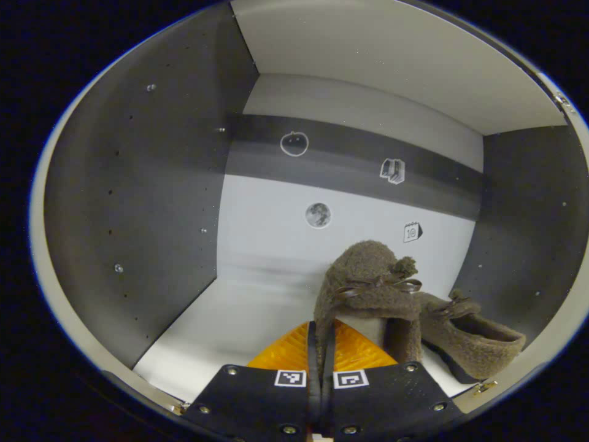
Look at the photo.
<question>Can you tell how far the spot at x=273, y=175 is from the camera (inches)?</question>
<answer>Roughly 12 inches.</answer>
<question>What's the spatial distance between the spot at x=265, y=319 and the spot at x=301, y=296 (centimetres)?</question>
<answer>Roughly 9 centimetres.</answer>
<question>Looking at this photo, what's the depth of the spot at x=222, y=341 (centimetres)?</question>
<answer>Roughly 18 centimetres.</answer>
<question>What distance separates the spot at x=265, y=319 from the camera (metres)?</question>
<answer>Roughly 0.25 metres.</answer>
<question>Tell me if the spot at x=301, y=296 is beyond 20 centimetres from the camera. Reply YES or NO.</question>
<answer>YES.</answer>
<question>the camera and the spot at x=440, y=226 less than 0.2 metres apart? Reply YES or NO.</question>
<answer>NO.</answer>
